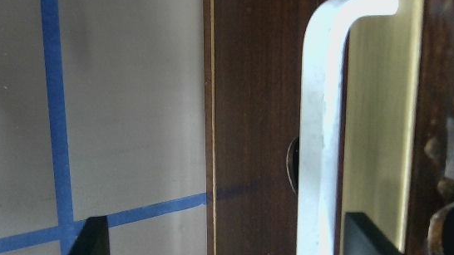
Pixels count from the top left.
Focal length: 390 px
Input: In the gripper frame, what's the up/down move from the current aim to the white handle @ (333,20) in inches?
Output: 3.2 inches up
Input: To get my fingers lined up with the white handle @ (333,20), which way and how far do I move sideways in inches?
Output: 1.3 inches to the right
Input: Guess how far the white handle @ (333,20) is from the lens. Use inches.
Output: About 5.0 inches
